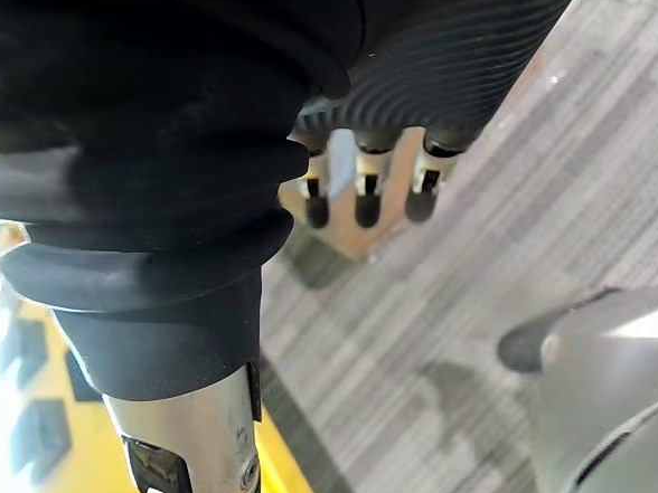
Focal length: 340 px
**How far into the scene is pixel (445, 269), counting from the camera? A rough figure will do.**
about 57 centimetres

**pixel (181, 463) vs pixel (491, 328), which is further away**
pixel (491, 328)

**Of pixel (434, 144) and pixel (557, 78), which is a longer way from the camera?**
pixel (557, 78)

